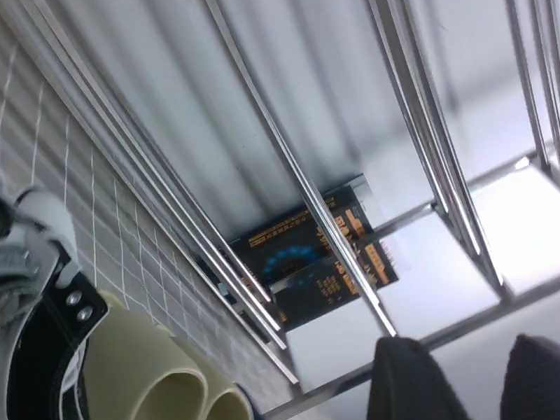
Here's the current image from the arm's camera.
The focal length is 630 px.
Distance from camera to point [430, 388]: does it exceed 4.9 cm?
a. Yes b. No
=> a. Yes
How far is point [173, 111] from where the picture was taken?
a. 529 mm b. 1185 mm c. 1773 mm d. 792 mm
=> d. 792 mm
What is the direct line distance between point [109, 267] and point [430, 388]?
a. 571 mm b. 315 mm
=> a. 571 mm
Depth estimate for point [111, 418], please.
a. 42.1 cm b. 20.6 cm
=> a. 42.1 cm
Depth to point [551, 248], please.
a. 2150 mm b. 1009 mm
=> b. 1009 mm
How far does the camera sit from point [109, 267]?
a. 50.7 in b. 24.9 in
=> b. 24.9 in
